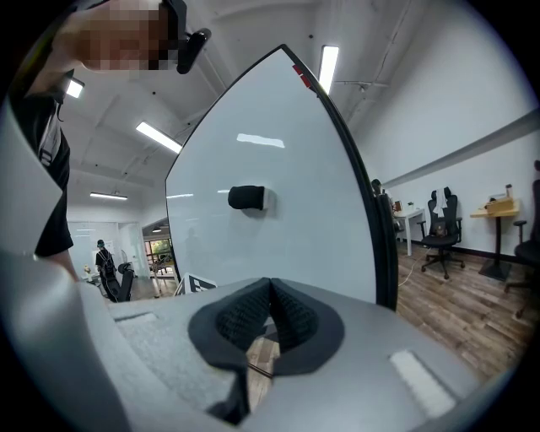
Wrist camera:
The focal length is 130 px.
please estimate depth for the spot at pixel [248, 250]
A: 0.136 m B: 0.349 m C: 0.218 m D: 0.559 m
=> B
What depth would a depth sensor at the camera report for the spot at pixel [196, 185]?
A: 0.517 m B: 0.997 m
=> A
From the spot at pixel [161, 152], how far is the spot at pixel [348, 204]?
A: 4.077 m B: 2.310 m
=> A
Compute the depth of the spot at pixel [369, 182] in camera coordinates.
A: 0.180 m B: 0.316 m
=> A
